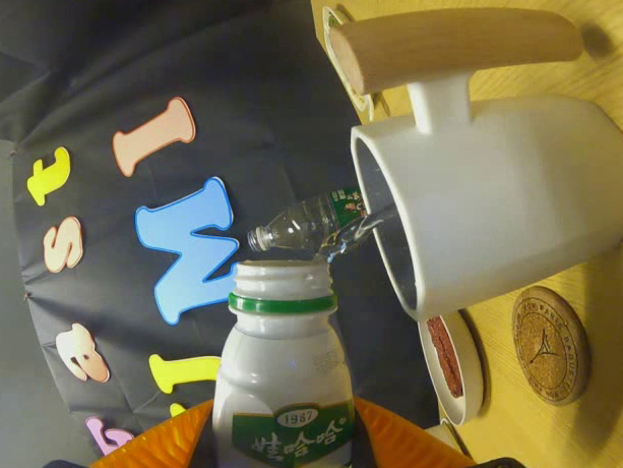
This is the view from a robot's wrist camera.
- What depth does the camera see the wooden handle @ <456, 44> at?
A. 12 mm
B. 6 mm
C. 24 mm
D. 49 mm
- D.
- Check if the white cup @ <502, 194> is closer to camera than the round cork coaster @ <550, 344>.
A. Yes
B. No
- A.
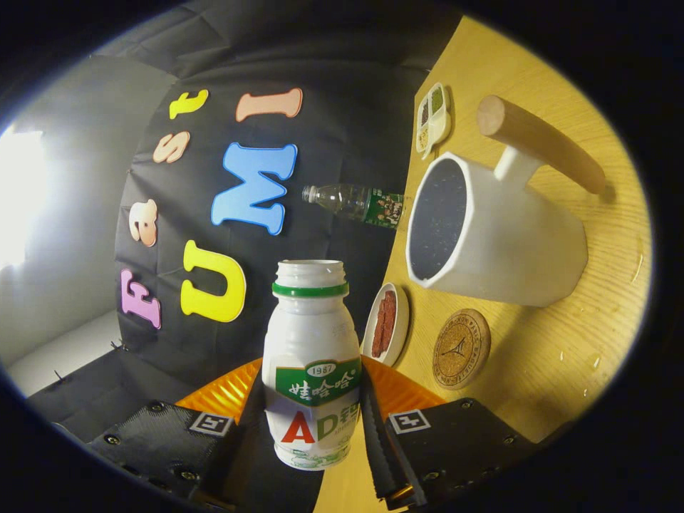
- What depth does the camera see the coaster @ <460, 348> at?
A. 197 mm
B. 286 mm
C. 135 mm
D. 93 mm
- C.
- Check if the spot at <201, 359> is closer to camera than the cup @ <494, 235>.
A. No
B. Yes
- A.
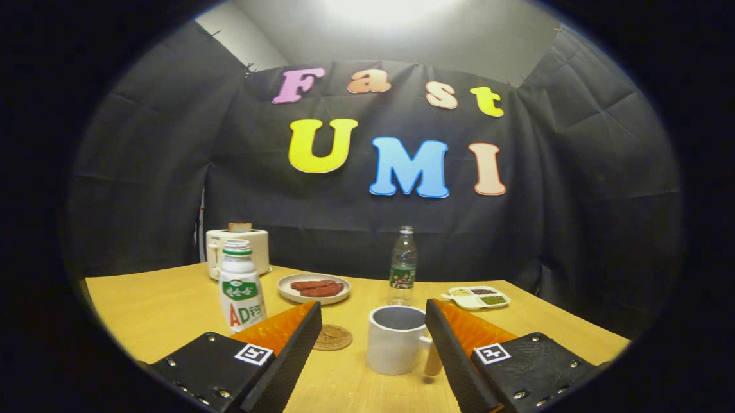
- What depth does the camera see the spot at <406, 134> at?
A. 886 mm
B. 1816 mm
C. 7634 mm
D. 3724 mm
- A.
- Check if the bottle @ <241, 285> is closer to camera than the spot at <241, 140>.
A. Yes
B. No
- A.
